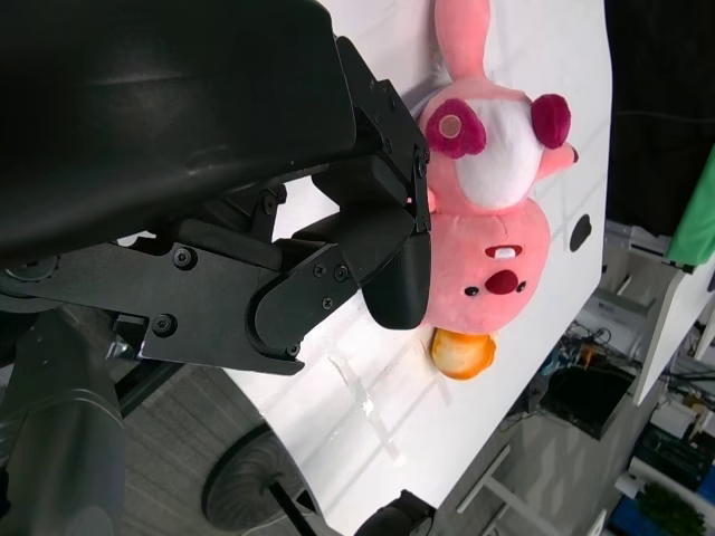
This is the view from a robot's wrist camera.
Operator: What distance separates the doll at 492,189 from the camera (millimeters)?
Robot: Approx. 281 mm
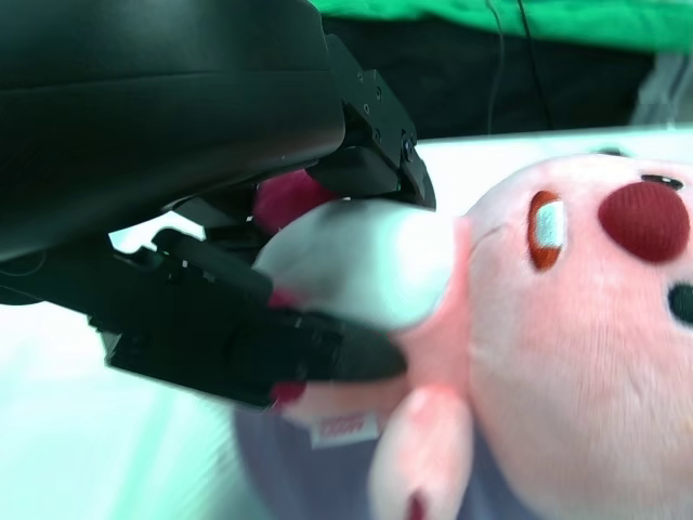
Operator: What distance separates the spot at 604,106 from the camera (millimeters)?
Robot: Approx. 790 mm
